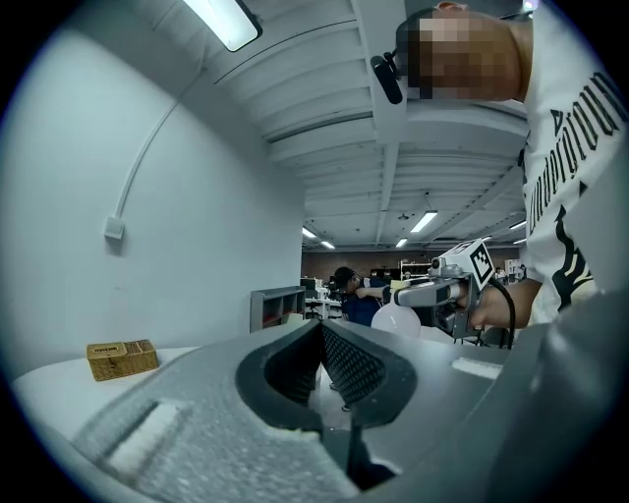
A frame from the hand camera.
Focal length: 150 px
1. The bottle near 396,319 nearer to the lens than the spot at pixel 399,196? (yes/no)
yes
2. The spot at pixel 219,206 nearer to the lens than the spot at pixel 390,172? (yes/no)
yes
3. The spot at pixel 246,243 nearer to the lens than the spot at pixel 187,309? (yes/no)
no
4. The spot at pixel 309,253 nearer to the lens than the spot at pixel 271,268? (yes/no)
no
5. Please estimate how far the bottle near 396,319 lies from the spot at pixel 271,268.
It comes to 1.49 m.
